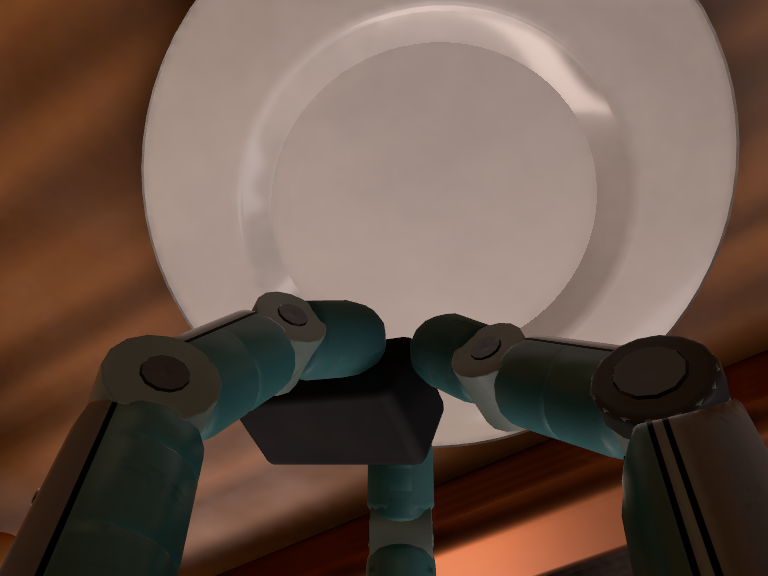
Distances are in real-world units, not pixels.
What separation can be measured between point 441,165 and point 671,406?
17.7 centimetres

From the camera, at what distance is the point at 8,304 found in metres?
0.272

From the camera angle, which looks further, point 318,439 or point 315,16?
point 315,16

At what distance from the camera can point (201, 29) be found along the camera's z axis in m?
0.196

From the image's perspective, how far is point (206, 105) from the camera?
0.688 feet

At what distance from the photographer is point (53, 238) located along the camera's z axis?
10.04 inches

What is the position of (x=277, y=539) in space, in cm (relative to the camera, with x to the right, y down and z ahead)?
(-7.4, 17.4, 35.3)

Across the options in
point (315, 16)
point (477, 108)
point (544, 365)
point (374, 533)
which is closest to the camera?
point (544, 365)

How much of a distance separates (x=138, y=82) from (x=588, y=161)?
0.201 metres

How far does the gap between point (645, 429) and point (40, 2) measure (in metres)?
0.262

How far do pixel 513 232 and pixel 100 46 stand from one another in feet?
0.652

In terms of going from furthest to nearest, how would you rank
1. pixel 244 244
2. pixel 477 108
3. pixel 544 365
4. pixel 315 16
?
pixel 244 244 > pixel 477 108 > pixel 315 16 > pixel 544 365

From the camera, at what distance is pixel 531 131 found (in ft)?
0.733

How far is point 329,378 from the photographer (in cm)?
12.7

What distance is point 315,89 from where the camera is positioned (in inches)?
8.48

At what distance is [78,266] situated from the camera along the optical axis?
0.858ft

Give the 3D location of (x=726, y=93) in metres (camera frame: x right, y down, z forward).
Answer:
(0.136, -0.077, 0.203)

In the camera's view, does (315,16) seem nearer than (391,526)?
No

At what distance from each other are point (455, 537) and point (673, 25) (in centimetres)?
27.2

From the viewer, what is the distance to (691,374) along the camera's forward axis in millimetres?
71

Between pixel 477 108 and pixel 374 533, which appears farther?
pixel 477 108

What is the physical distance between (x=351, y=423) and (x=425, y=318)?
146 mm

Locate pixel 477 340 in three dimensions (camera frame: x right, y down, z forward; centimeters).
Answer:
(2.0, 1.1, 10.8)
